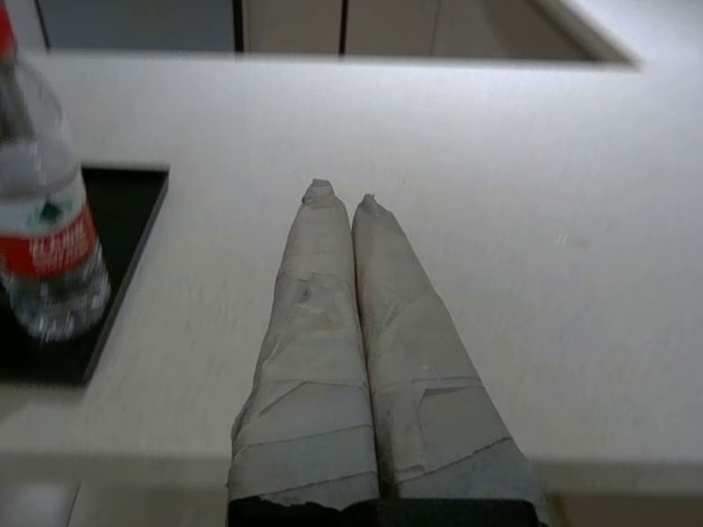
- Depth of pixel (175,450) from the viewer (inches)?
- That's 12.7 in.
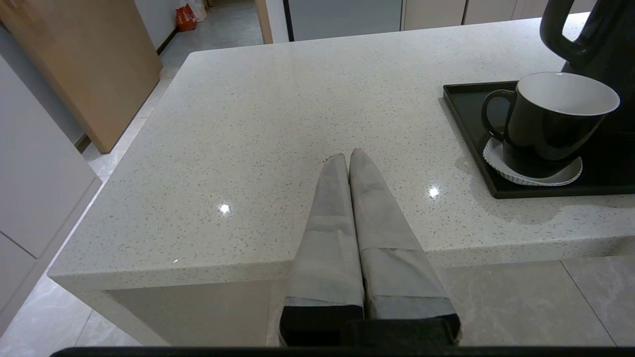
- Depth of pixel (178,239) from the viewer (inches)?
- That's 15.6 in.
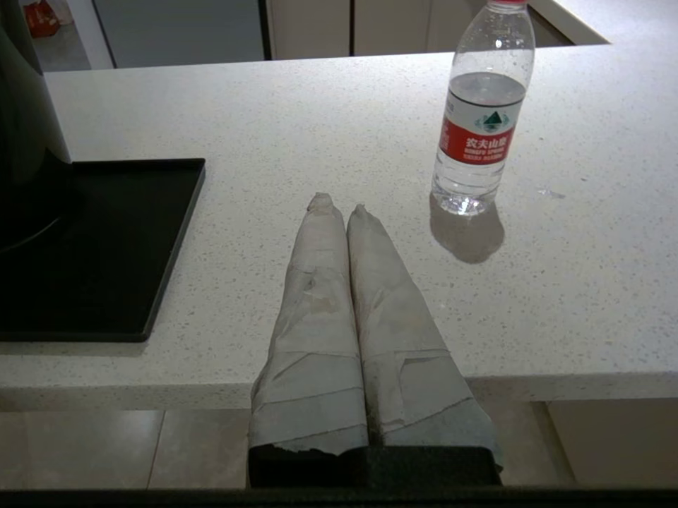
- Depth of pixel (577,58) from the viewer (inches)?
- That's 27.0 in.
